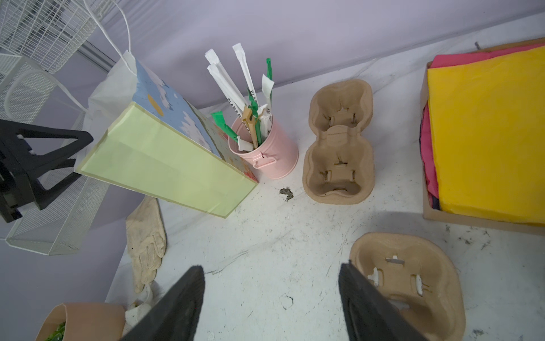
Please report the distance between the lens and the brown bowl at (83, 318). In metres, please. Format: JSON {"value_m": 0.40}
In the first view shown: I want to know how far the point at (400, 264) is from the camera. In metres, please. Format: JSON {"value_m": 0.26}
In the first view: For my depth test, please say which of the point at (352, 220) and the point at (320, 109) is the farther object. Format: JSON {"value": "point at (320, 109)"}
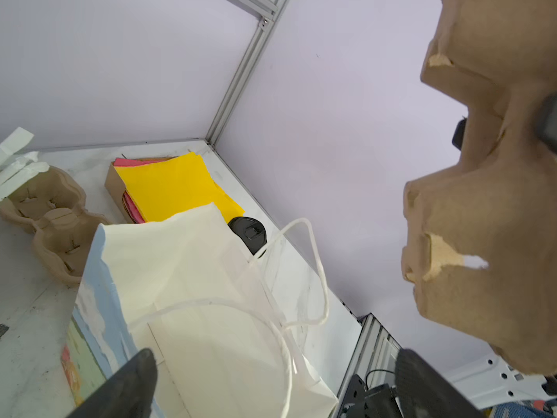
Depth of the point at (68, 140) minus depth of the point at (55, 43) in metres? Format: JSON {"value_m": 0.13}
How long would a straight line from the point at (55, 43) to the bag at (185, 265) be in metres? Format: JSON {"value_m": 0.41}
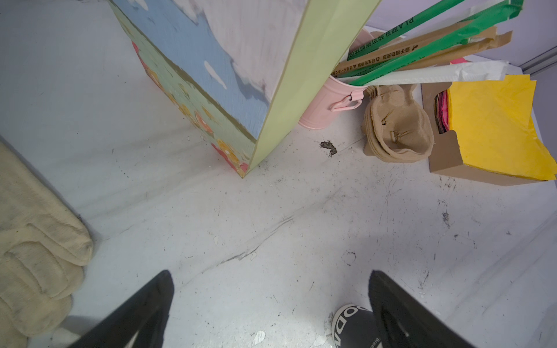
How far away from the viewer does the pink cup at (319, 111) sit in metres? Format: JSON {"value_m": 0.29}
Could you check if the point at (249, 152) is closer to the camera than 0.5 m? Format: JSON {"value": true}
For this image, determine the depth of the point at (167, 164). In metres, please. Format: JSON {"value_m": 0.27}
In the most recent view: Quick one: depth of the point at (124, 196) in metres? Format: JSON {"value_m": 0.26}
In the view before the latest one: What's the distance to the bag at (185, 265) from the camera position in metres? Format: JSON {"value_m": 0.32}
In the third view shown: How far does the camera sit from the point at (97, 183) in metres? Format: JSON {"value_m": 0.25}
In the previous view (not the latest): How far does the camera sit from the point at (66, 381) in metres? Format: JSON {"value_m": 0.33}
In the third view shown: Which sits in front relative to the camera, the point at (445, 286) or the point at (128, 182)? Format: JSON {"value": "point at (128, 182)"}
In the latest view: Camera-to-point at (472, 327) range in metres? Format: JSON {"value_m": 0.33}
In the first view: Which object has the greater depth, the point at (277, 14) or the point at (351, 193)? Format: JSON {"value": "point at (277, 14)"}
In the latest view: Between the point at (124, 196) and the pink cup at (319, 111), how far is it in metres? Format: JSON {"value_m": 0.29}
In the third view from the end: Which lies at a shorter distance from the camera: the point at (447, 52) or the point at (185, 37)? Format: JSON {"value": "point at (447, 52)"}
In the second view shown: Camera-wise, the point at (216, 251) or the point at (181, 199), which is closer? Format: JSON {"value": "point at (216, 251)"}
